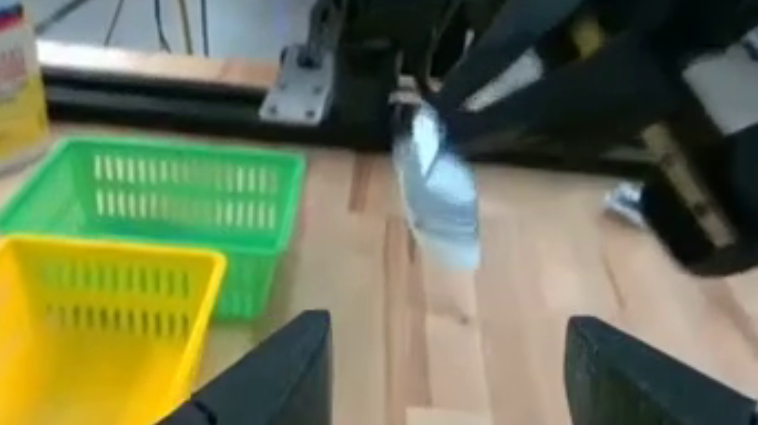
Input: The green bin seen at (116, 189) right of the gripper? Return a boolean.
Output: False
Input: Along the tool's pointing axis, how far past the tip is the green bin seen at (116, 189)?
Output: Something like 0.348 m.
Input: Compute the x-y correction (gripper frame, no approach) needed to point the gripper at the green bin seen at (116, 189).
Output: You'd move 0.191 m to the left and 0.085 m down.
